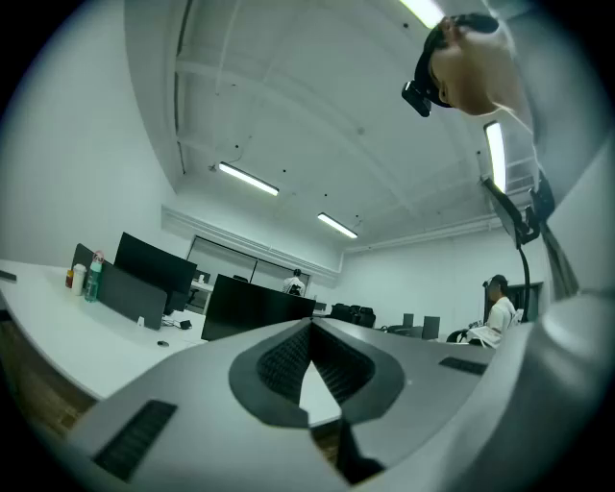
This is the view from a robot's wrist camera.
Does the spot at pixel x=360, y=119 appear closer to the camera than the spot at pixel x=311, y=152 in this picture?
yes
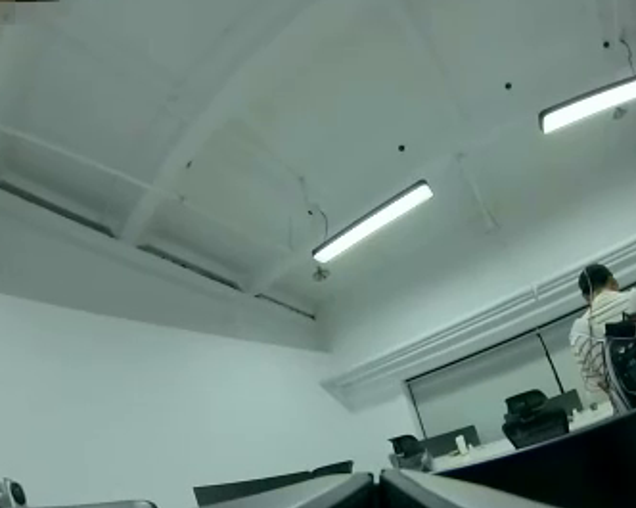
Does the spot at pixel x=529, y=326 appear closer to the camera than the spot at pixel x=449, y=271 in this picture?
yes
